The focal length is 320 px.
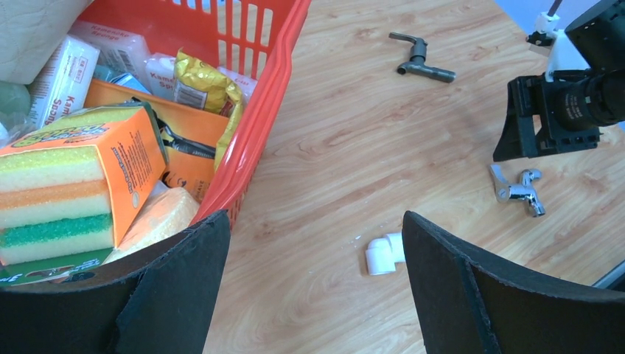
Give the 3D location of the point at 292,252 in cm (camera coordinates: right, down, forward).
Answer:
(-3.4, 9.4, 41.2)

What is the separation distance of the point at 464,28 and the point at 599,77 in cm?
40.2

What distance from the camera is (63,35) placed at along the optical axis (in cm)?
28.6

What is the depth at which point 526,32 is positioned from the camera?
0.737 m

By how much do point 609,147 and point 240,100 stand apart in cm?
66.8

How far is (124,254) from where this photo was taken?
7.96 inches

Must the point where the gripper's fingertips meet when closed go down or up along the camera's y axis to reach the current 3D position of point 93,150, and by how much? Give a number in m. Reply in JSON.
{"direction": "up", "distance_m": 0.037}

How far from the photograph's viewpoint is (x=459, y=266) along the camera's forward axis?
90 millimetres

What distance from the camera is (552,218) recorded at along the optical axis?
494 millimetres

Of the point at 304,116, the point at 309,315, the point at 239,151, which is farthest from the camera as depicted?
the point at 304,116

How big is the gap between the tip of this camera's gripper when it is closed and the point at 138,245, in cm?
13.0

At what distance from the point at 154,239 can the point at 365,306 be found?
27.7cm

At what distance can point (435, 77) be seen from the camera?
582mm

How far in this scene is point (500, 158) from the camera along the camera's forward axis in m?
0.459

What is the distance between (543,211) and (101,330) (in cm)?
56.0

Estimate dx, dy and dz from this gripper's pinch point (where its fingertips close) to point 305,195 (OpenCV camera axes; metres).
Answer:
(-0.017, 0.005, 0.300)

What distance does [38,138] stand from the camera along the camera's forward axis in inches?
8.89

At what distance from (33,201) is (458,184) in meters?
0.496

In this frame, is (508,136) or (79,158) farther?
(508,136)

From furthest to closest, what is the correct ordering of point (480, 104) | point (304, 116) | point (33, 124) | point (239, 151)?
point (480, 104)
point (304, 116)
point (33, 124)
point (239, 151)

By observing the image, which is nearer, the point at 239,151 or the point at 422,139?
the point at 239,151

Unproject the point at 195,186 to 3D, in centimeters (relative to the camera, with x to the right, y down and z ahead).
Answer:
(-13.0, 0.7, 33.8)

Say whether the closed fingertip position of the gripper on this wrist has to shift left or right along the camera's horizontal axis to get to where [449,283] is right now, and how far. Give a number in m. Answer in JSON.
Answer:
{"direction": "right", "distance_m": 0.041}

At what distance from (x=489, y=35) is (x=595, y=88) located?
0.405 meters

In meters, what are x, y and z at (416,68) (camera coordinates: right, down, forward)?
(0.176, -0.201, 0.571)

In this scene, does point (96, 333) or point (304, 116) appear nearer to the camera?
point (96, 333)

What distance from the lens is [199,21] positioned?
32.7 centimetres
